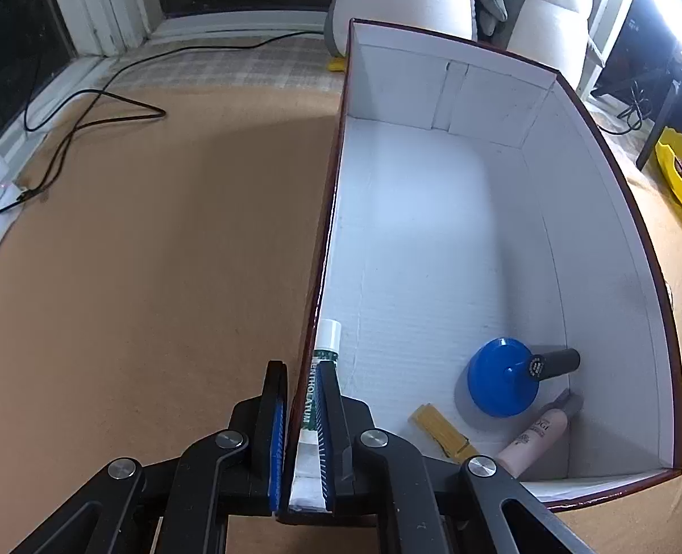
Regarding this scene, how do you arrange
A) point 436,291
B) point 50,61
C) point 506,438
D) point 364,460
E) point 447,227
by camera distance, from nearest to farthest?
point 364,460
point 506,438
point 436,291
point 447,227
point 50,61

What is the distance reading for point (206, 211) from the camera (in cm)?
24.6

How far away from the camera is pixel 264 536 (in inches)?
5.94

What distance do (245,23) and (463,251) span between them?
444 mm

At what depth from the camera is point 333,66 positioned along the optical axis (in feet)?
1.169

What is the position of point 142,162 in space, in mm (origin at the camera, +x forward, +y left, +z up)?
(268, 177, 106)

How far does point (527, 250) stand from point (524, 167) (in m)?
0.103

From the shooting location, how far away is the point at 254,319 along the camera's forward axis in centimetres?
21.1

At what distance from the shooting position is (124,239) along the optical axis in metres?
0.230

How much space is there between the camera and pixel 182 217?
24.2 cm

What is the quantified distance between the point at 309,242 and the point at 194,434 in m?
0.147

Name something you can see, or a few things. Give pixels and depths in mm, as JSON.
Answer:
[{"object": "box", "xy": [421, 222], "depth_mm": 254}]

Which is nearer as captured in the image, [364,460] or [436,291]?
[364,460]

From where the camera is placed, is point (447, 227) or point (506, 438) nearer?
point (506, 438)

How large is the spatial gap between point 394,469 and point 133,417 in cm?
17.8

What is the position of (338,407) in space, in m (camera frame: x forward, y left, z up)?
(0.092, 0.000, -0.036)

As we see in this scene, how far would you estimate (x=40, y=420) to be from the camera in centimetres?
15.8

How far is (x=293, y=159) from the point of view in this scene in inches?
10.88
